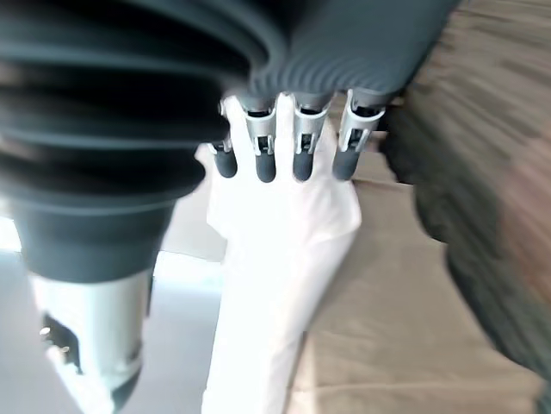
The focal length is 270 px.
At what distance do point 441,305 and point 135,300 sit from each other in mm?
560

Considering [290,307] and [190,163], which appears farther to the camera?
[290,307]

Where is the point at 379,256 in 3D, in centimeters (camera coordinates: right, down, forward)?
(23.5, 7.3, 54.8)

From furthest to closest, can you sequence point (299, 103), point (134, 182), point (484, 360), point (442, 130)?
point (442, 130) > point (484, 360) > point (299, 103) > point (134, 182)

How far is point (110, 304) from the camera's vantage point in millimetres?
73

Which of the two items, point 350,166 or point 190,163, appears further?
point 350,166

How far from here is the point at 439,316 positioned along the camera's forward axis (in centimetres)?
47.5

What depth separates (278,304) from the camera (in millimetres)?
488

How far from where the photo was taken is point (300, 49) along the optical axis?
6.9 centimetres

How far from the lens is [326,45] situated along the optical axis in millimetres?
68

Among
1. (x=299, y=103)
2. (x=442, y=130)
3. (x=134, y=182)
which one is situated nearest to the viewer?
(x=134, y=182)

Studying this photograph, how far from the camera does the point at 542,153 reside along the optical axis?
556mm

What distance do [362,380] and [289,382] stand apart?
13.5 centimetres

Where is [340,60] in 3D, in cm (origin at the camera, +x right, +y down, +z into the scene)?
(2.1, -4.2, 7.3)

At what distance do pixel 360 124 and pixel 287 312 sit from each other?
1.360ft

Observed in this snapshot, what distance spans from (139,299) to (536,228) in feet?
2.522

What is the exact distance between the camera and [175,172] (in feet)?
0.220

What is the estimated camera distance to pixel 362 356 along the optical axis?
0.425 m

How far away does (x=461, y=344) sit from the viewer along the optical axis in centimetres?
43.7

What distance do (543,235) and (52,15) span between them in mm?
788

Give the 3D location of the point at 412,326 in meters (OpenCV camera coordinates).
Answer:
(0.252, 0.178, 0.457)

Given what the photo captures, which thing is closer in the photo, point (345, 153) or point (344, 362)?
point (345, 153)
